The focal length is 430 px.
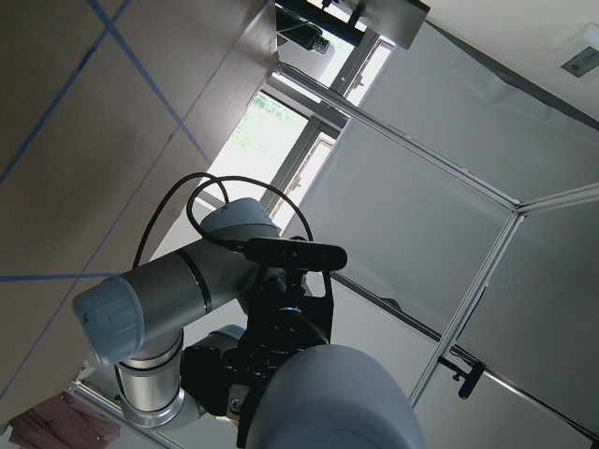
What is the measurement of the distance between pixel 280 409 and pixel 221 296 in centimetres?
28.1

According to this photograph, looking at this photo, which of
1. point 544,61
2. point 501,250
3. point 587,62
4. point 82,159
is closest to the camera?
point 82,159

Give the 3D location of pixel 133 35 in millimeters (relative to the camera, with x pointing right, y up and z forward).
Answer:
(-242, 279, 631)

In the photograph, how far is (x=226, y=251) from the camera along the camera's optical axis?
466 millimetres

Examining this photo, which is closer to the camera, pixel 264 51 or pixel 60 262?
pixel 60 262

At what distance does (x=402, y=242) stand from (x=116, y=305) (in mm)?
2409

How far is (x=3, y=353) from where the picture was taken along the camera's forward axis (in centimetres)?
80.6

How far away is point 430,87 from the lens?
2802 millimetres

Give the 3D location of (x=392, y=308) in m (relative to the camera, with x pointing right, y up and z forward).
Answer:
(0.563, -0.495, 2.629)

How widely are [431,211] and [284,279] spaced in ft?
7.973

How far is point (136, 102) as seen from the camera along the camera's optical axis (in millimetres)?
743

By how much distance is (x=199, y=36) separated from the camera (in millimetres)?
818

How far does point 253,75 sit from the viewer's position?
1229 mm

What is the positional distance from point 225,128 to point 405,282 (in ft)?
5.775

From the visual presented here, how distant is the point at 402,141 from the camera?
139.9 centimetres

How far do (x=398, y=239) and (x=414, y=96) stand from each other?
93.6cm

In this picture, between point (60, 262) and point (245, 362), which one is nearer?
point (245, 362)

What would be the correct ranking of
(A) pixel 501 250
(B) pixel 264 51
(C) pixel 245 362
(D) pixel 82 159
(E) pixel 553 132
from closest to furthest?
(C) pixel 245 362 < (D) pixel 82 159 < (B) pixel 264 51 < (A) pixel 501 250 < (E) pixel 553 132

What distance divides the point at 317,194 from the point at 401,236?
1.901 feet

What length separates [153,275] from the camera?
1.411 ft

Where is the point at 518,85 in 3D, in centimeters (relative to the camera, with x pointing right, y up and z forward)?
(141.6, 91.4, 281.1)

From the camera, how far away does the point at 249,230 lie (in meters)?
0.478

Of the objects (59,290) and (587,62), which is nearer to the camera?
(59,290)
